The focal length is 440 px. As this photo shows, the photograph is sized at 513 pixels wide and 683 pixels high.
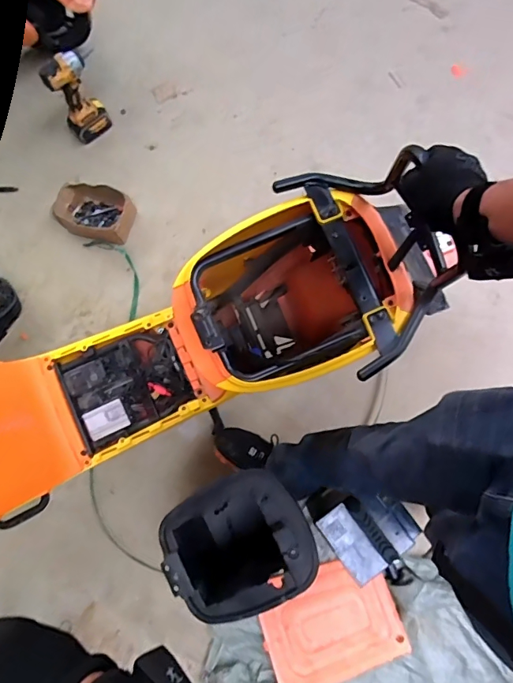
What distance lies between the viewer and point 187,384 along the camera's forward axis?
3.445 feet

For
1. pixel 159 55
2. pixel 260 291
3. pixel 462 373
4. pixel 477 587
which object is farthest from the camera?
pixel 159 55

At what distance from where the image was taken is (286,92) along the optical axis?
4.841 ft

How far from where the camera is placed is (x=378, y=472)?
0.672 m

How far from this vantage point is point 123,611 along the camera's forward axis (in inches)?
48.65

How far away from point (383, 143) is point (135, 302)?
95.1 cm

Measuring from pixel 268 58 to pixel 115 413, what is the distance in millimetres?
1252

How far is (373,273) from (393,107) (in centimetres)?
104.6

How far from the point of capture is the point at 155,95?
1.450 metres

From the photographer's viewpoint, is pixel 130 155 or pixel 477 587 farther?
pixel 130 155

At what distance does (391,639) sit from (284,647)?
0.846ft

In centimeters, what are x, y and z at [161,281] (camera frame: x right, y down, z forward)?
(-28.3, -17.7, 132.3)

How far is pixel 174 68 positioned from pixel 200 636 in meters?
1.684

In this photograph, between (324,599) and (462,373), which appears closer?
(324,599)

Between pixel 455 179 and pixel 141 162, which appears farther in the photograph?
pixel 141 162

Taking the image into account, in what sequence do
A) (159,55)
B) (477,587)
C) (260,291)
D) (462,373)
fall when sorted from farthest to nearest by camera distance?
(159,55), (462,373), (260,291), (477,587)

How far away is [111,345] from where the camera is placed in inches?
40.68

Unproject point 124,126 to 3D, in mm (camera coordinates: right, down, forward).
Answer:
(-425, -691, 1428)

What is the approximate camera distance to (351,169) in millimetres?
1462

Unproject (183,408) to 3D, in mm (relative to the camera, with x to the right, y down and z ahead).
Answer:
(-165, 150, 1003)

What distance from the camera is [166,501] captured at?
1.218m

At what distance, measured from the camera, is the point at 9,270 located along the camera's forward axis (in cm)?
135.6

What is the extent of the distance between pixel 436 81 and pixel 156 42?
0.934m
